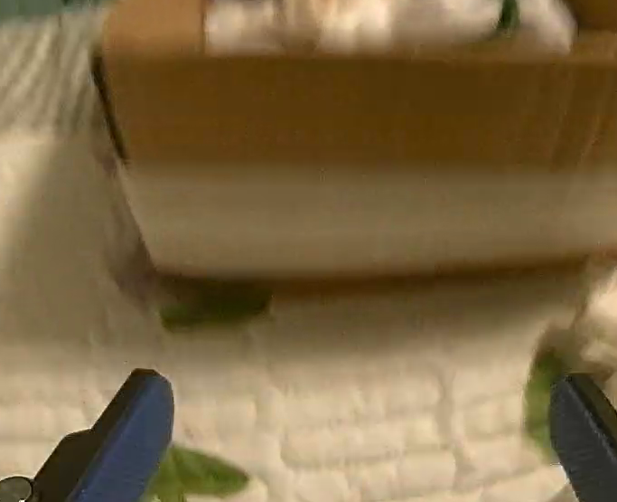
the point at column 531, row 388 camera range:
19.1 centimetres
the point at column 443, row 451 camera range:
17.9 centimetres
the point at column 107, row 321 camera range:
21.1 centimetres
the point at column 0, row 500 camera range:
7.1 centimetres
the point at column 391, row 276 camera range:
20.6 centimetres
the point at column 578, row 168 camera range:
16.5 centimetres
